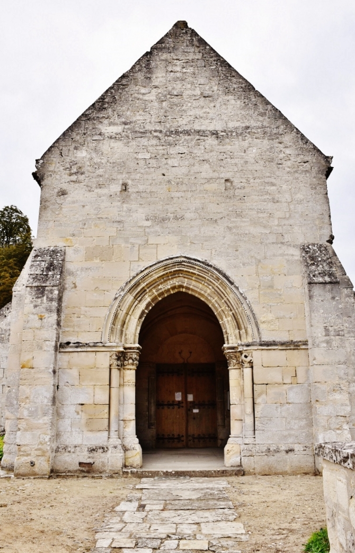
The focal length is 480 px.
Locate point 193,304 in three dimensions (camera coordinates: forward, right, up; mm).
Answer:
(11489, 372, -654)

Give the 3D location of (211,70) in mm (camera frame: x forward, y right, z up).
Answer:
(9709, 691, 4167)

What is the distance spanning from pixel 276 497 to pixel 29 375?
4357 mm

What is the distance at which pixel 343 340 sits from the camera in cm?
821

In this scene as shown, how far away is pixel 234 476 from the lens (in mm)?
7831

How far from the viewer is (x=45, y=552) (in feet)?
14.3

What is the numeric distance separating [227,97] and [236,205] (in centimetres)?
228

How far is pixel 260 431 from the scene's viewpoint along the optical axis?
8086 millimetres

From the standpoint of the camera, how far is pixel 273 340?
840 cm

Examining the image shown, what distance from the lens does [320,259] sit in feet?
28.3

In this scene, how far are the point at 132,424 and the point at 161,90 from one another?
642 centimetres

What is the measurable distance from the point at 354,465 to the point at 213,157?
744 centimetres

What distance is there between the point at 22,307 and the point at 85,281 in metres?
1.34

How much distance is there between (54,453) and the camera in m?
7.99

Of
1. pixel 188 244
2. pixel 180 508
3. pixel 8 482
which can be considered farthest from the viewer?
pixel 188 244

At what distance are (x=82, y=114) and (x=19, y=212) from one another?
67.8 ft

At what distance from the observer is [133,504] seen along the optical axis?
605cm

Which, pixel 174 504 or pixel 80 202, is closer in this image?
pixel 174 504

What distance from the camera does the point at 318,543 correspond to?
13.7 ft

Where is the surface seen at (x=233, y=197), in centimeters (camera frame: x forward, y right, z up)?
(907, 105, 150)

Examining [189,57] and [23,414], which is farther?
[189,57]

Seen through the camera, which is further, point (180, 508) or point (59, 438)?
point (59, 438)

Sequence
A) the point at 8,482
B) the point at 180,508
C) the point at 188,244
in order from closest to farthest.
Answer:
the point at 180,508 → the point at 8,482 → the point at 188,244
